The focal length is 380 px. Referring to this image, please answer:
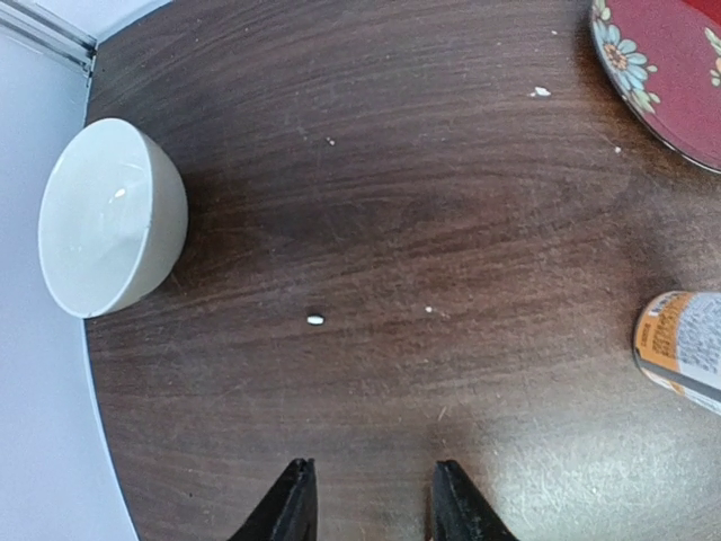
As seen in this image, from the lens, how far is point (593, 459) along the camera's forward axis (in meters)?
0.179

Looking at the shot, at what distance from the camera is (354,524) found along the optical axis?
208 mm

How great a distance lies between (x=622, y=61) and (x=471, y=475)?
0.260 m

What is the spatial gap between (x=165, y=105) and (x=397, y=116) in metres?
0.180

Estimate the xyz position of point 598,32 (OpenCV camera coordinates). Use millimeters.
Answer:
(133, -146, 162)

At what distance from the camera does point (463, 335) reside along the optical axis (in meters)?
0.196

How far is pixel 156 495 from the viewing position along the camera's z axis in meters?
0.240

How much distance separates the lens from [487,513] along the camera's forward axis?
0.216ft

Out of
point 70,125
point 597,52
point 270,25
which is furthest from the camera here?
point 70,125

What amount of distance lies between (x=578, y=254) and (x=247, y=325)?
19.5cm

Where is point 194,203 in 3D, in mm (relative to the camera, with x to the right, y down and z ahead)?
(-117, -52, 230)

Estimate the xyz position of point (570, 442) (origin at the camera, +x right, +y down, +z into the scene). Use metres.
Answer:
(0.114, 0.091, 0.183)

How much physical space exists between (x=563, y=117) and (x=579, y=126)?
0.035 ft

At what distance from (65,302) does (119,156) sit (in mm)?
97

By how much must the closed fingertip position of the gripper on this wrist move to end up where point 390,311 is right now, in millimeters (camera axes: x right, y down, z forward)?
(9, -37, 111)

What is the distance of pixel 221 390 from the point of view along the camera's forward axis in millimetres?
225

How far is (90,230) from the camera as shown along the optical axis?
21.2 centimetres

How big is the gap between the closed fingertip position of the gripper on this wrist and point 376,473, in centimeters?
12.7

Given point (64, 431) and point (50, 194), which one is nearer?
point (50, 194)

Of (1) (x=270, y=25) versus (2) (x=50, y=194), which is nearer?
(2) (x=50, y=194)

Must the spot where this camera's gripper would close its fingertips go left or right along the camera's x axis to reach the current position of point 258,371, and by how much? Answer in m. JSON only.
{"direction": "left", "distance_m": 0.069}

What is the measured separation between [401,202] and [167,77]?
0.708 ft

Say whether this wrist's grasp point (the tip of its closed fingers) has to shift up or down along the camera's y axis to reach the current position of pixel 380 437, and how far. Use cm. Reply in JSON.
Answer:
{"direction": "down", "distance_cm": 3.6}

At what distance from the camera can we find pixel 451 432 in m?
0.197

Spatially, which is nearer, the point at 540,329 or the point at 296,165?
the point at 540,329

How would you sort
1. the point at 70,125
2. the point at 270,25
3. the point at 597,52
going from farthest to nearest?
the point at 70,125, the point at 270,25, the point at 597,52

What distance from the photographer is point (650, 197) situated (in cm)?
17.4
